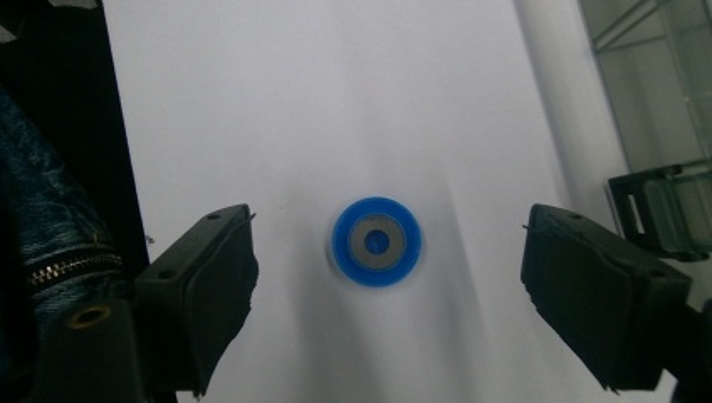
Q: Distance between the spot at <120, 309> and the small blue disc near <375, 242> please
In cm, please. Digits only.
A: 7.6
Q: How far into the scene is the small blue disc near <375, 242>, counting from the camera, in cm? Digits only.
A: 12.1
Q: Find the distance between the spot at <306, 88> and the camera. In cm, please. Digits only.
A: 13.0
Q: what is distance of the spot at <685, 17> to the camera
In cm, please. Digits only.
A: 9.1
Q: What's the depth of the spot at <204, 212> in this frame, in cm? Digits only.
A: 12.8
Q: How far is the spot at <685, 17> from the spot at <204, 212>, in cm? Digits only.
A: 14.9
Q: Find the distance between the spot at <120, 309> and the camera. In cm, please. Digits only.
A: 5.9
